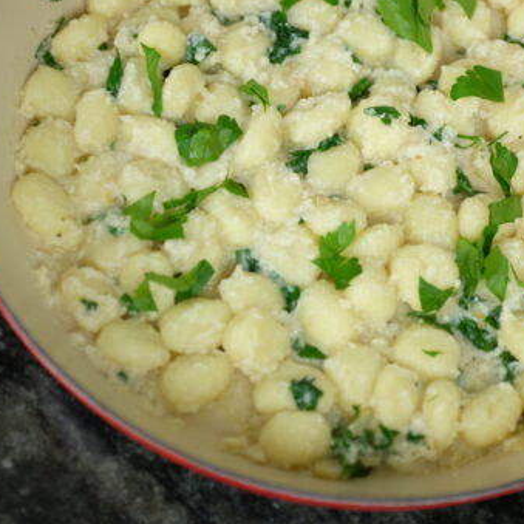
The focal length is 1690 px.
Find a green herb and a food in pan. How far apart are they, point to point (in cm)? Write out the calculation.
Green herb: at (173, 283), depth ≈ 58.9 cm
Food in pan: at (342, 197), depth ≈ 62.4 cm
Difference across the image ≈ 6.6 cm
Depth difference = 62.4 - 58.9 = 3.5 cm
Straight-line distance = sqrt(difference across the image^2 + depth difference^2) = sqrt(6.6^2 + 3.5^2) = 7.5 cm
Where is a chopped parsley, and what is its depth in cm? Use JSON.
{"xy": [407, 8], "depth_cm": 65.8}
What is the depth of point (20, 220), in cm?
59.2
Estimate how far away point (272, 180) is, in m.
0.612
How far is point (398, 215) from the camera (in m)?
0.625
